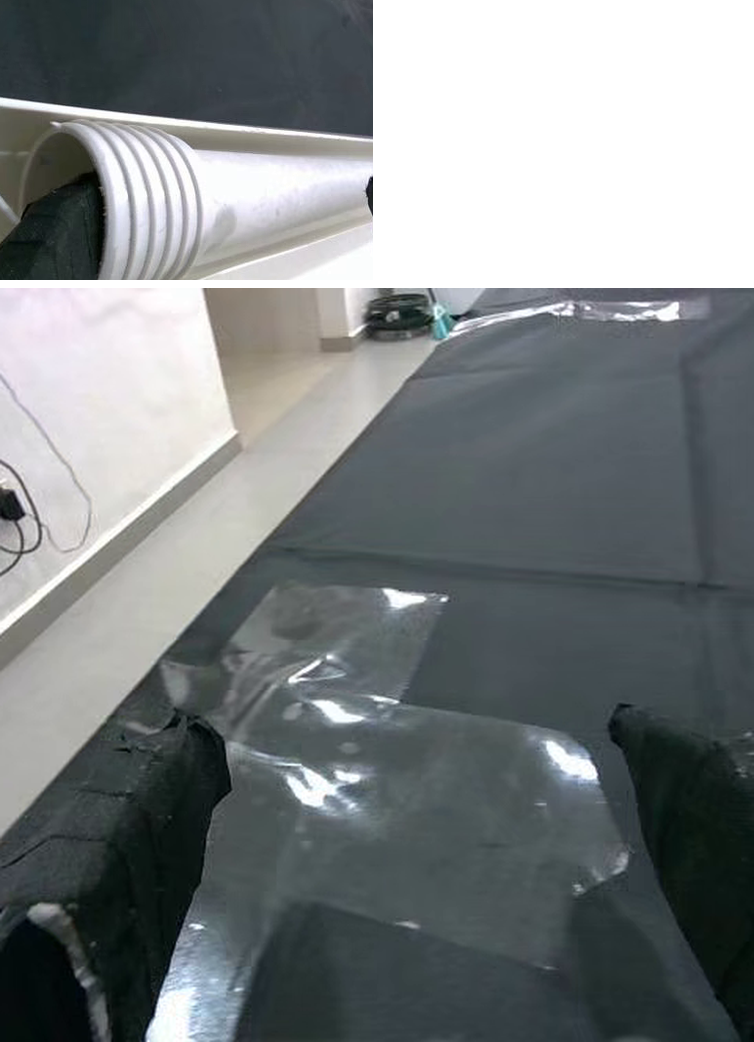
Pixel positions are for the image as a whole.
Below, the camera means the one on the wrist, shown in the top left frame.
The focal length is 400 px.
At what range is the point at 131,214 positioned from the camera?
0.084 metres

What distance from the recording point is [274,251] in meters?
0.144

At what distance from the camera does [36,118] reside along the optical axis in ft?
0.319

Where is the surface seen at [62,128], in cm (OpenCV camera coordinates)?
(-2.8, -0.3, 9.0)

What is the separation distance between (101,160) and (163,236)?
0.022 metres

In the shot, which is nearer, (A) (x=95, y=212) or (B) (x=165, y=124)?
(A) (x=95, y=212)

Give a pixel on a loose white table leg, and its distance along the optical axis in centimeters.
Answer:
[284,199], 13.4 centimeters

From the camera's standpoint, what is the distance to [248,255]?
12.9 cm

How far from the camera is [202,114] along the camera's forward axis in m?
0.191

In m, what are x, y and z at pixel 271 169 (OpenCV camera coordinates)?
(0.029, 0.010, 0.134)

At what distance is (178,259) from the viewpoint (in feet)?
0.314

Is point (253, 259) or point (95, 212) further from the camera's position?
point (253, 259)

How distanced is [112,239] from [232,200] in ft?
0.137

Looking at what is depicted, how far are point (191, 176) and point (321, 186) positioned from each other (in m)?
0.076

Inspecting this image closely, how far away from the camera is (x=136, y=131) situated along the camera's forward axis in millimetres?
99

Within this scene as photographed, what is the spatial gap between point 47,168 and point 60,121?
0.040 feet

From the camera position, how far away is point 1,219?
89 millimetres
